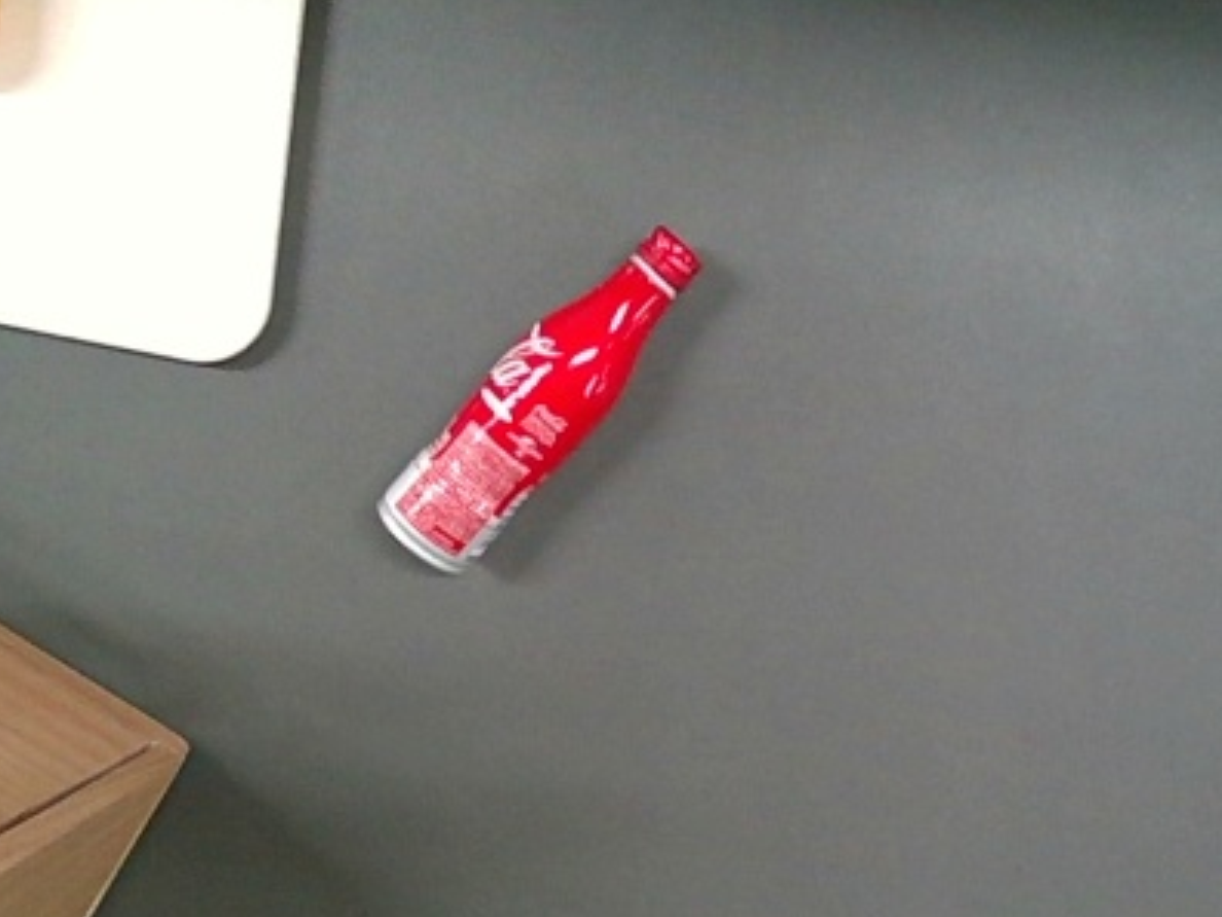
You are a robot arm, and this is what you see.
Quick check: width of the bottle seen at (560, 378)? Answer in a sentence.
The width across the bottle seen at (560, 378) works out to 49 millimetres.
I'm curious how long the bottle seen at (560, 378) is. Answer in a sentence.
The physical length of the bottle seen at (560, 378) comes to roughly 188 millimetres.
